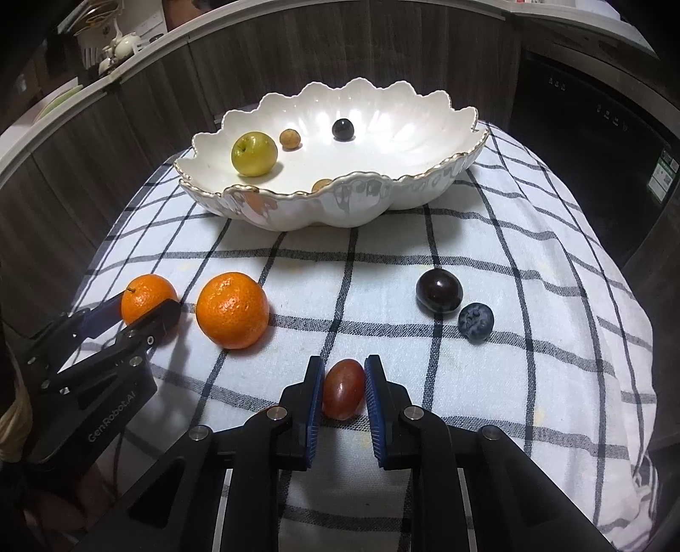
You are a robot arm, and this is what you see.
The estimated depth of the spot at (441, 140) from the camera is 9 inches.
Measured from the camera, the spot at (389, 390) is 3 inches away.
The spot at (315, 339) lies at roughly 6 inches from the camera.
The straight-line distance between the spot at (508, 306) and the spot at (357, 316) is 4 inches.
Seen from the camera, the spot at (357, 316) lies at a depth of 6 inches.
